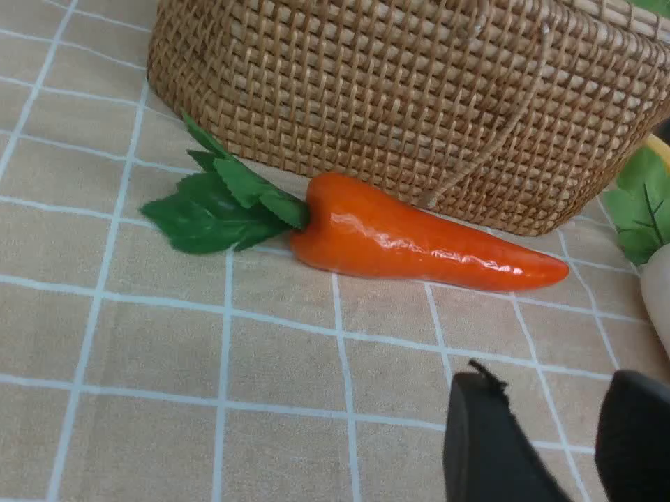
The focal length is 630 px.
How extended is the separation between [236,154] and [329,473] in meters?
0.162

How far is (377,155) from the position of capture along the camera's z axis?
30.8cm

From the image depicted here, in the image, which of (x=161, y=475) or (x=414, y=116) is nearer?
(x=161, y=475)

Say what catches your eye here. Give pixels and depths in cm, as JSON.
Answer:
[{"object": "carrot", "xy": [412, 241], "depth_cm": 27.6}]

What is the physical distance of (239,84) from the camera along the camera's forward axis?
0.926 feet

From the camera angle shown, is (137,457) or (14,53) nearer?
(137,457)

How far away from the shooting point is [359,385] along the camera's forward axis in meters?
0.238

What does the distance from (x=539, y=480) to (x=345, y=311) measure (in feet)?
0.583

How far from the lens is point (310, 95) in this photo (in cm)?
28.5

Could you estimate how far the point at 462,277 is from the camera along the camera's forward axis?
0.292 m

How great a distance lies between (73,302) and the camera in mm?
217

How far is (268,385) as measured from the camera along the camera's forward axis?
223 mm

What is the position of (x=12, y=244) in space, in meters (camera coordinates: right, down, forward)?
(-0.117, -0.002, 0.225)

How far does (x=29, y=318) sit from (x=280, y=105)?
0.144 m

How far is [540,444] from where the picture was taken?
25.1cm

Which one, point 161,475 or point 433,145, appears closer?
point 161,475

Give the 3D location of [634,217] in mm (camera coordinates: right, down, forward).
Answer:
(172, -19, 374)

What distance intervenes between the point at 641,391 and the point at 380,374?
144 mm
